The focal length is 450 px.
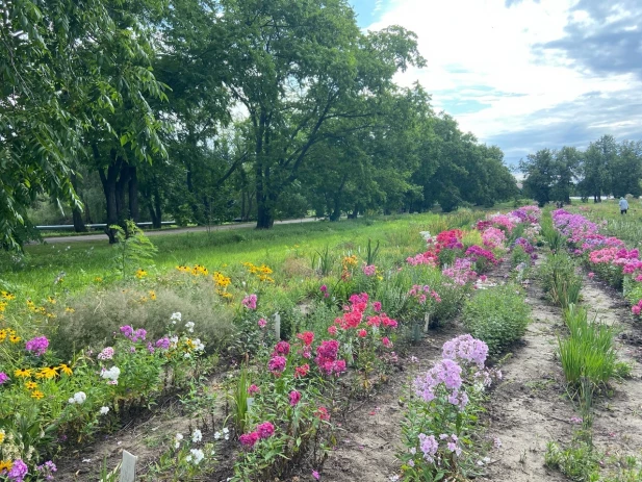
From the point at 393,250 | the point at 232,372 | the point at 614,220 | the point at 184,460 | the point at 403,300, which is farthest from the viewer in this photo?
the point at 614,220

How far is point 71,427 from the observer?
282 centimetres

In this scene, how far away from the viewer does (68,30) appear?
16.0 ft

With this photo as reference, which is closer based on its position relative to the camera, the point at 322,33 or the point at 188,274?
the point at 188,274

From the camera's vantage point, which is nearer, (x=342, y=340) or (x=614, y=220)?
(x=342, y=340)

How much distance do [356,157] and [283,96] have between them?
17.2 ft

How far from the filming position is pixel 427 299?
531 centimetres

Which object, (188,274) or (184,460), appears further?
(188,274)

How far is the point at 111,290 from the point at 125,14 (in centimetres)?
366

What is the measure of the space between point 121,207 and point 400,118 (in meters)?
13.8

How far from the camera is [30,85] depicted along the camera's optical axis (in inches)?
187

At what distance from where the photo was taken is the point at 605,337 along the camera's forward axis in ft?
12.9

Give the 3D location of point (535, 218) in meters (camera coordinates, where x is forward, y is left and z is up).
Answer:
(16.18, -7.71, 0.82)

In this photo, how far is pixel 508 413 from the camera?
339 cm

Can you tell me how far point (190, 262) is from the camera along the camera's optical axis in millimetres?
9488

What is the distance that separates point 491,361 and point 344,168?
2060 centimetres

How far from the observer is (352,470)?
2.60m

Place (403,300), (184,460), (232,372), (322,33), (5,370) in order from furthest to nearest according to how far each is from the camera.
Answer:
(322,33) → (403,300) → (232,372) → (5,370) → (184,460)

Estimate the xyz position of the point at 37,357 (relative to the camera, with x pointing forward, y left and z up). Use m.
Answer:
(3.40, 2.13, -0.88)

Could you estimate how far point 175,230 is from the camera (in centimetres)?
2721

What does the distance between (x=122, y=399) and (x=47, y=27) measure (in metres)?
4.72

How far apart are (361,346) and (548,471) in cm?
182

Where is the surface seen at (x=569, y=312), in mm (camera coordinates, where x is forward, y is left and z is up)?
(4672, -2584, -745)
